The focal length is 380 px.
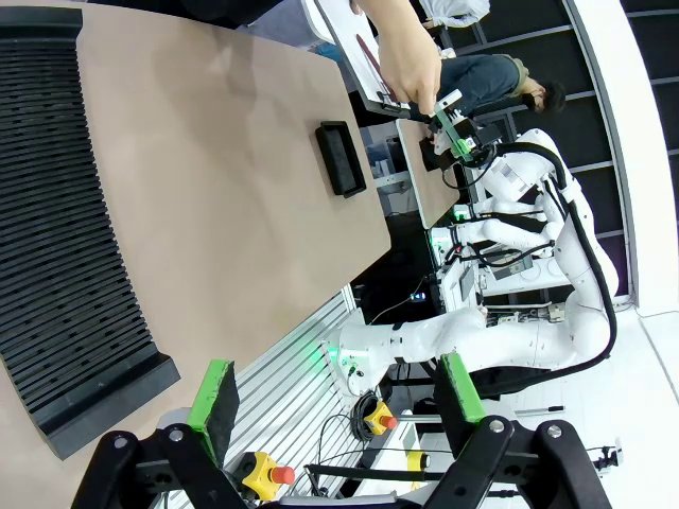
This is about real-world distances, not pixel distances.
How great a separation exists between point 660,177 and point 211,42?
185.14 inches

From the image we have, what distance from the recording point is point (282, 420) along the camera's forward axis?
0.83m

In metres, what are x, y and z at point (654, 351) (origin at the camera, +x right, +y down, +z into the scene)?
(3.267, 0.947, 2.948)

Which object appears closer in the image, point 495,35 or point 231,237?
point 231,237

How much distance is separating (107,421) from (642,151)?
4862 millimetres

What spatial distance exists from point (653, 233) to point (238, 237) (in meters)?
4.77

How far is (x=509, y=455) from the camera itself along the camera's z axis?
0.09m

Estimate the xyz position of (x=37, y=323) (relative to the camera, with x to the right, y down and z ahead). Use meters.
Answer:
(-0.293, 0.062, 0.289)

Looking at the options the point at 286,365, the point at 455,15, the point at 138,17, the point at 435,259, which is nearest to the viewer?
the point at 138,17

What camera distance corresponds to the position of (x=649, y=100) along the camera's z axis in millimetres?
2992

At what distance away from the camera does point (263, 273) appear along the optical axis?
25.25 inches

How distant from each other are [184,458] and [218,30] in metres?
0.74

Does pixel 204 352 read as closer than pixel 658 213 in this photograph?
Yes

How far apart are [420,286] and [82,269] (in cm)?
219.2

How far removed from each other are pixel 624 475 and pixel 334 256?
272.6 centimetres

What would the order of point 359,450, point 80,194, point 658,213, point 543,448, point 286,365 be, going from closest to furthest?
point 543,448, point 80,194, point 286,365, point 359,450, point 658,213

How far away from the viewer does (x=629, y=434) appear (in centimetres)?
220.8

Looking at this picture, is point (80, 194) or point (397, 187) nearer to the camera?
point (80, 194)

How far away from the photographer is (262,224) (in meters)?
0.66

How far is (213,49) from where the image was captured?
23.65 inches

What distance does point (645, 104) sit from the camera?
3036 millimetres

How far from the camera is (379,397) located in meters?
1.21

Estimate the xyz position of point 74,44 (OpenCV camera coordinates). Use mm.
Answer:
(-328, -268, 341)
